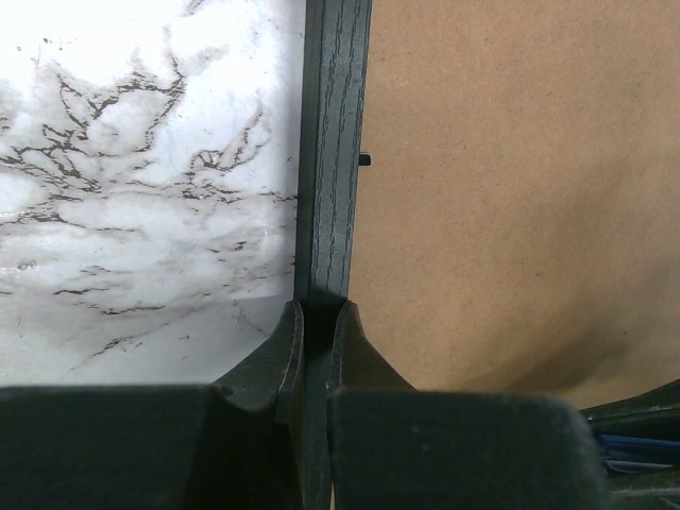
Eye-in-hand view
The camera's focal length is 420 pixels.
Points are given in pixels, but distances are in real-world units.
<question>Next, the distance between the spot at column 108, row 232 and the spot at column 252, row 341. No need to be exact.</question>
<answer>approximately 6 centimeters</answer>
<question>In terms of depth, which comes first from the camera: the spot at column 308, row 283 or the spot at column 90, row 208?</question>
<answer>the spot at column 90, row 208</answer>
<question>What's the straight distance from the spot at column 90, row 208 over to the spot at column 369, row 77? No need to be exact.</question>
<answer>approximately 9 centimeters</answer>
